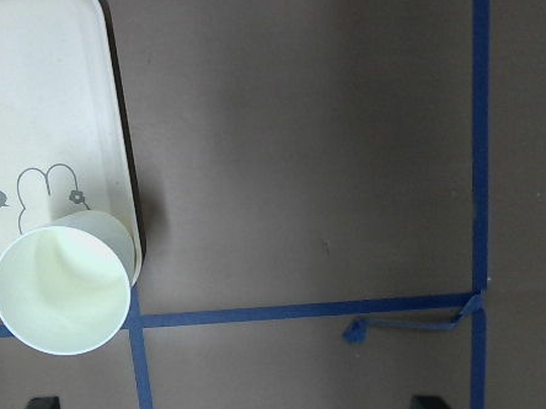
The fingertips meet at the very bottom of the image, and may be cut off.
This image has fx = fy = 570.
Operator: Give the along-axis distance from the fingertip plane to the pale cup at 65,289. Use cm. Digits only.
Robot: 21.9
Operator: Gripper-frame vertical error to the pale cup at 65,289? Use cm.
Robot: 2.3 down
